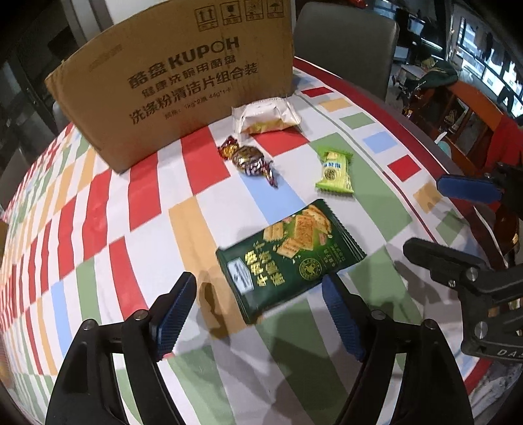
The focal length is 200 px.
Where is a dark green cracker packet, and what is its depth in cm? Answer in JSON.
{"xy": [291, 255], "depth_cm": 12.1}
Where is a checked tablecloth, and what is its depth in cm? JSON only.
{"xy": [98, 209], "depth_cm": 17.2}
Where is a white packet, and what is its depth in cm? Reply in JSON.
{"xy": [266, 116], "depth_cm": 16.7}
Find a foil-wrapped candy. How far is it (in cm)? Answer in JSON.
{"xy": [250, 160], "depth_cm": 15.1}
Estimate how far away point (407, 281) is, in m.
0.112
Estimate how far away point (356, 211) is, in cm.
14.0
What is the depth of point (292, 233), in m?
0.127
